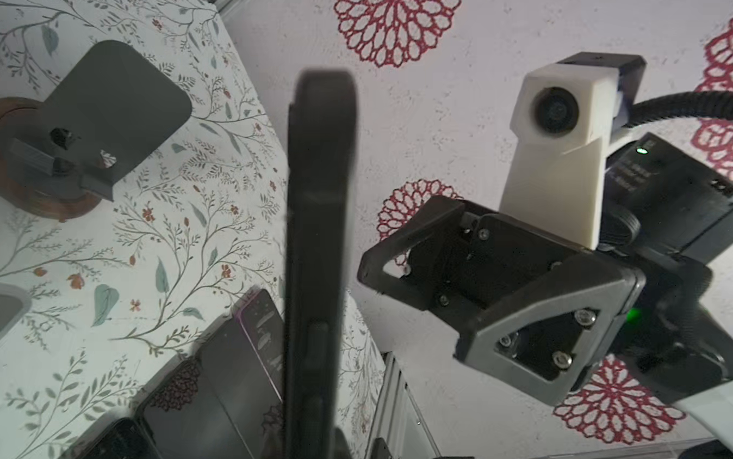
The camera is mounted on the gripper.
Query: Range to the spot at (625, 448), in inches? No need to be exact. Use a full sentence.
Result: From the viewpoint of this photo, the spot at (625, 448) is 29 in away.
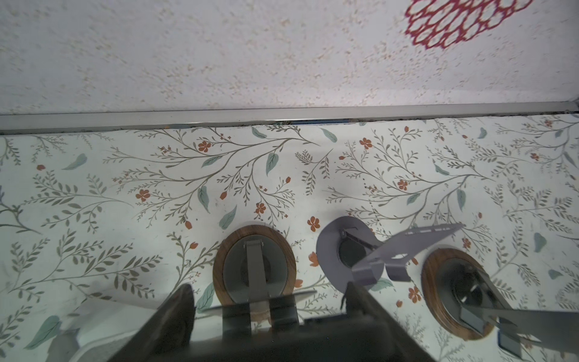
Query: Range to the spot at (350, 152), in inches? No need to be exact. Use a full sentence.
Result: From the viewpoint of this photo, the spot at (350, 152) is 12 in away.
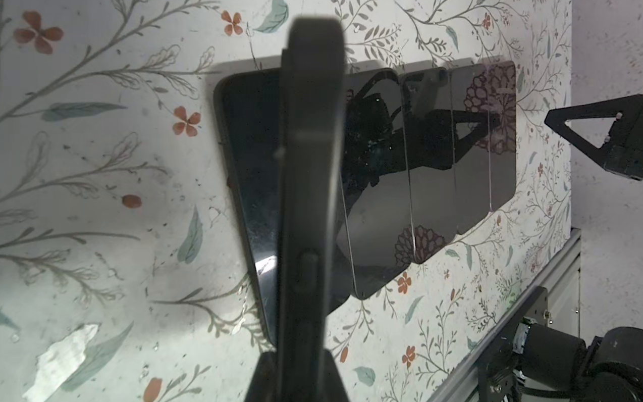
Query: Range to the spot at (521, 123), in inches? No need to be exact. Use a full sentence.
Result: From the viewpoint of this photo, the spot at (521, 123) is 17 in away.
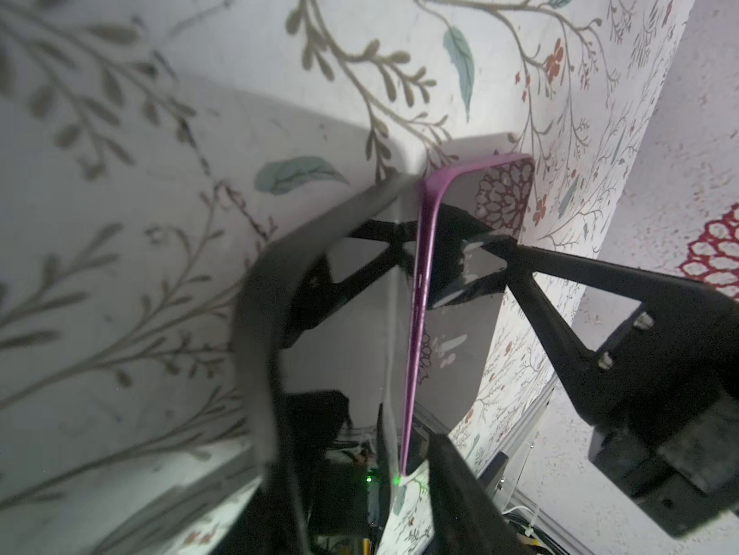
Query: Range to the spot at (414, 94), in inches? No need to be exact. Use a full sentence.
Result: From the viewpoint of this photo, the spot at (414, 94) is 3 in away.
